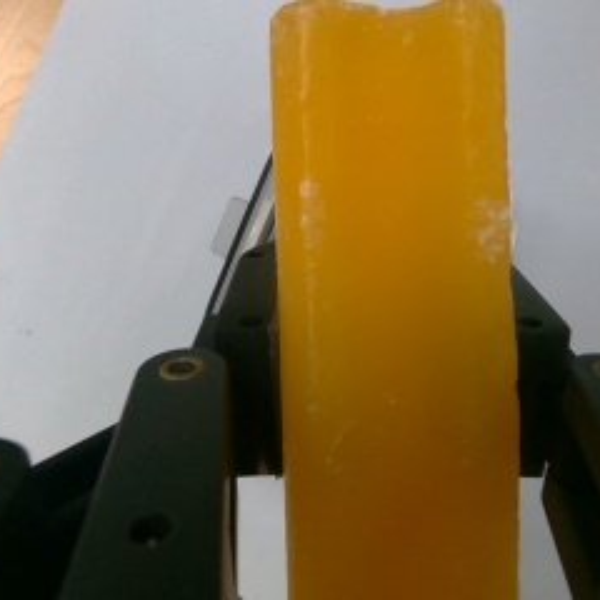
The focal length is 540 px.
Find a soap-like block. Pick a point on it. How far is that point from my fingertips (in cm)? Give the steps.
Where the fingertips would meet: pixel (356, 276), depth ~ 10.8 cm
Soap-like block: pixel (388, 76), depth ~ 7.7 cm
Ahead = object depth - fingertip depth = 7.7 - 10.8 = -3.1 cm
Right of the fingertips ~ 0.3 cm
Down from the fingertips ~ -2.7 cm
Straight-line distance = sqrt(ahead**2 + right**2 + down**2) = sqrt((-3.1)**2 + 0.3**2 + (-2.7)**2) = 4.1 cm
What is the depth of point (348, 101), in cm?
7.7
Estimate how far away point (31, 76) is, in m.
0.30
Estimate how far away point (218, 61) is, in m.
0.26
